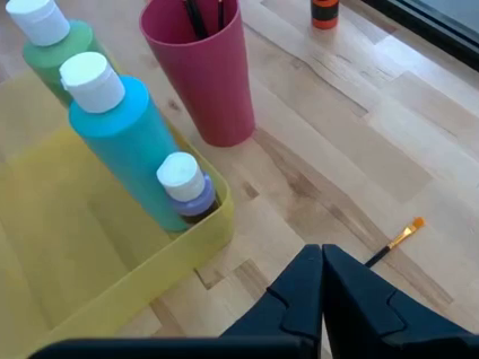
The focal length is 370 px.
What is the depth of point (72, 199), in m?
0.35
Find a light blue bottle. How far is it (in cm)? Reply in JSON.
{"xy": [115, 117], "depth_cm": 21.0}
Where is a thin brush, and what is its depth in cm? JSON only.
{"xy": [419, 221], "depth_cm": 31.5}
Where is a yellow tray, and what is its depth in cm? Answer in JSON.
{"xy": [64, 257], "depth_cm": 32.4}
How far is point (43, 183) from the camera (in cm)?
36.5
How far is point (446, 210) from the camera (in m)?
0.32
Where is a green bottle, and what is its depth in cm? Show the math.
Location: (62, 38)
Endpoints: (27, 63), (76, 20)
Size in the image = √((76 − 27)² + (63 − 20)²) = 65 px
Physical size ≈ 4.5 cm
Depth = focal length × physical size / size in the image = 370 × 4.5 / 65 = 25.6 cm
